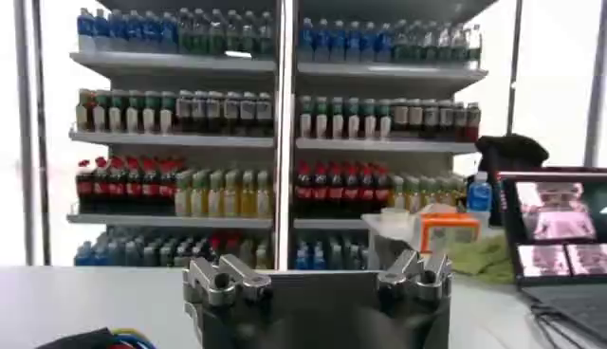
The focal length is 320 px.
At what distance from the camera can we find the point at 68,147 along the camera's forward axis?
1.901m

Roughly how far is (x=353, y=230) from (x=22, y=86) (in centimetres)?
213.9

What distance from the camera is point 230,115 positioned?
1413 mm

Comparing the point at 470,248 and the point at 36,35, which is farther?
the point at 36,35

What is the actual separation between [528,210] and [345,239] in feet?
3.169

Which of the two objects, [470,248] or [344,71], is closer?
[470,248]

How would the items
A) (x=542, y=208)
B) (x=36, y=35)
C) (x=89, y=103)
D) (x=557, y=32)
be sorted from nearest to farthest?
(x=542, y=208) → (x=36, y=35) → (x=89, y=103) → (x=557, y=32)

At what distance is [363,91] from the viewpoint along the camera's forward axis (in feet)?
5.443

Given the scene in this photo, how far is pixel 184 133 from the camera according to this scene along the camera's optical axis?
1423 mm

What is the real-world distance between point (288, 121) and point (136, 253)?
0.896 meters

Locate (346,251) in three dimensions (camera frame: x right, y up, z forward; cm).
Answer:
(17.9, -32.3, 142.8)

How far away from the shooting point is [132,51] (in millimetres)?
1415

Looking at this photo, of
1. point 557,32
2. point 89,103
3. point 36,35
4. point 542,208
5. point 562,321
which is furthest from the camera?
point 557,32

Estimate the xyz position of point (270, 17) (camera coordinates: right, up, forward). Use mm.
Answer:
(-165, 740, 1420)

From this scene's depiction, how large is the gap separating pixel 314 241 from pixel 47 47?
6.304ft

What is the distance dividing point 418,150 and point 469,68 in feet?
1.491

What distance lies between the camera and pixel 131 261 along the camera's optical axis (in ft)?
4.537

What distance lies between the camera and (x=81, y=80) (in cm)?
185.5

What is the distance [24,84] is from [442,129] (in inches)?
94.72

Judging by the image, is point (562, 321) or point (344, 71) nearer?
point (562, 321)

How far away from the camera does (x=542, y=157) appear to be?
4.033 ft

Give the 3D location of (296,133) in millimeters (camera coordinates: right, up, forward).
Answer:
(-49, 213, 1419)

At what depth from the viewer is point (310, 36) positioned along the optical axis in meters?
1.421
